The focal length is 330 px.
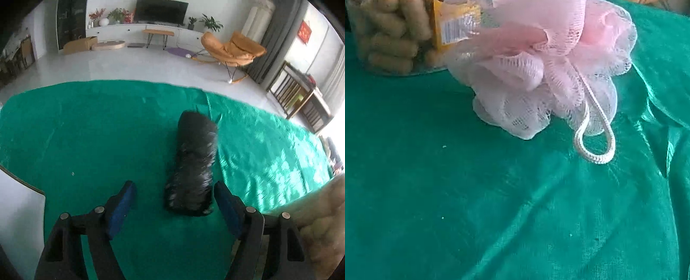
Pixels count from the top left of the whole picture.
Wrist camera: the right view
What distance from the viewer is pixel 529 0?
0.15m

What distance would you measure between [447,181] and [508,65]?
0.06m

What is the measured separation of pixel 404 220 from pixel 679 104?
0.704 feet

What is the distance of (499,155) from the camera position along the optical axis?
171 mm

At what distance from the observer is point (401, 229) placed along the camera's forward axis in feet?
0.43

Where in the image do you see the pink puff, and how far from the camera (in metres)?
(544, 54), 0.151 metres

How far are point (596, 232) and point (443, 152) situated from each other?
87mm

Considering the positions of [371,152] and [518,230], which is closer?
[518,230]

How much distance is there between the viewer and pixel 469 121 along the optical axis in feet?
0.63

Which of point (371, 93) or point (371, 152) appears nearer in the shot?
point (371, 152)

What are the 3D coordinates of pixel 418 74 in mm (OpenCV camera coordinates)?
(-71, -50, 232)

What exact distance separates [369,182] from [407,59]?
11.2 cm

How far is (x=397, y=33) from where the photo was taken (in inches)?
8.40

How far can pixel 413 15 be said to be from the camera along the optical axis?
0.666 ft

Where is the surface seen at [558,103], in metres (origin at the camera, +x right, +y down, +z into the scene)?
(0.019, -0.017, 0.152)

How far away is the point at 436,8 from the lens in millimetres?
204

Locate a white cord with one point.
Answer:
[594, 138]

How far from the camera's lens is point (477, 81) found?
6.18 inches

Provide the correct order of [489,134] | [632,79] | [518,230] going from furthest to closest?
[632,79]
[489,134]
[518,230]
